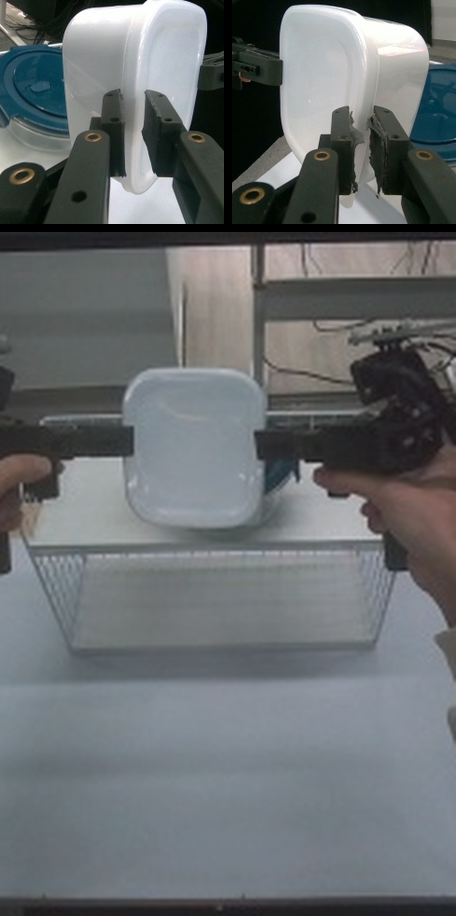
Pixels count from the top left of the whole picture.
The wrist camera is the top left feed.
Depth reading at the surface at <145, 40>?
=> 10.9 cm
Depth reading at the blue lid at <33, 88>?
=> 22.4 cm
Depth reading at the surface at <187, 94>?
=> 19.1 cm
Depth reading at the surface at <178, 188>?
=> 7.8 cm
